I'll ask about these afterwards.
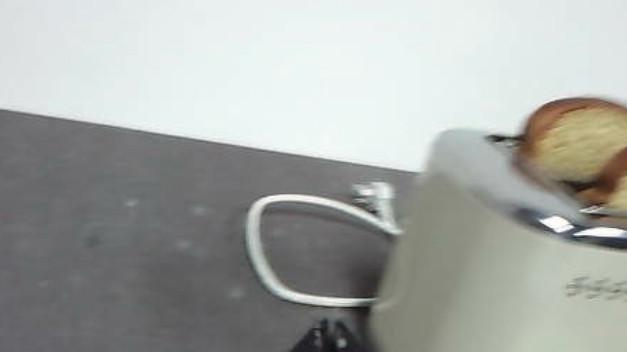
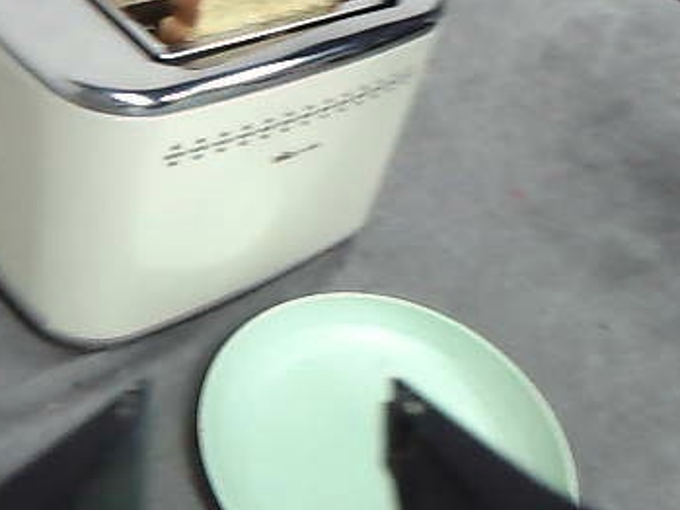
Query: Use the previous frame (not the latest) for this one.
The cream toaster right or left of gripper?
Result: right
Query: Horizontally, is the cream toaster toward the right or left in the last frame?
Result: left
